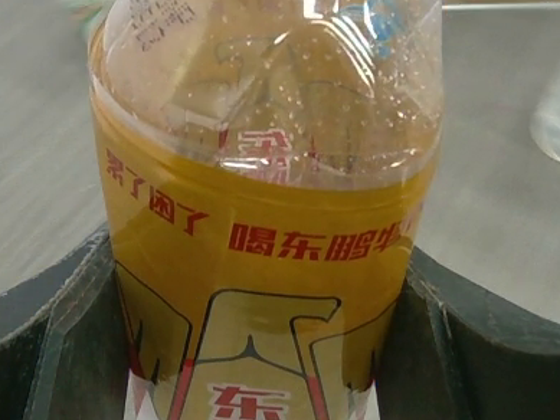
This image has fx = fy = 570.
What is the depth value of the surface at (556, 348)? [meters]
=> 0.064 m
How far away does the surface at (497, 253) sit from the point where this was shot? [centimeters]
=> 37.2 cm
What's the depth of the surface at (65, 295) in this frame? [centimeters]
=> 9.3 cm
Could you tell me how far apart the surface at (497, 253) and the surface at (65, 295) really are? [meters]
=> 0.330 m
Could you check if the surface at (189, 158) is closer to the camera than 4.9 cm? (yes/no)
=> no
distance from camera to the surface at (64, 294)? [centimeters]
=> 9.3 cm
